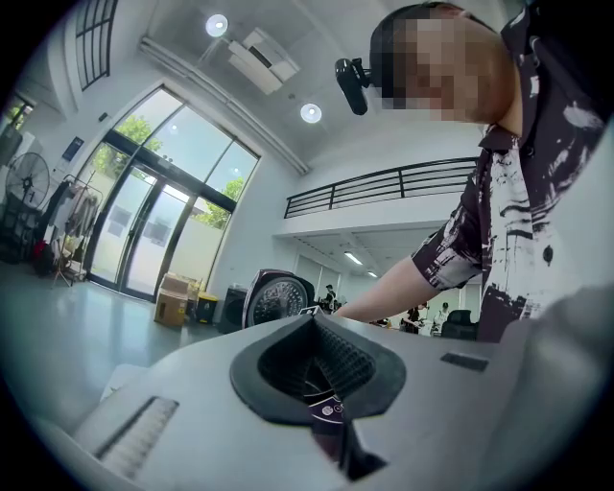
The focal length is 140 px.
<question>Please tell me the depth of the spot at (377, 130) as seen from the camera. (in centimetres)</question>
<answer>315 cm</answer>
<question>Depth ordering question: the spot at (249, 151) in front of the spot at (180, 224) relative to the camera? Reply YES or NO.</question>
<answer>NO</answer>
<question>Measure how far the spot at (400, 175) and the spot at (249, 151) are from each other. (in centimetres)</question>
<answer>403 cm</answer>
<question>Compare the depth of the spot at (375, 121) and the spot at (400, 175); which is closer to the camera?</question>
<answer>the spot at (400, 175)</answer>
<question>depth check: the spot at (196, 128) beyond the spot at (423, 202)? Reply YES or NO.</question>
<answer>YES</answer>
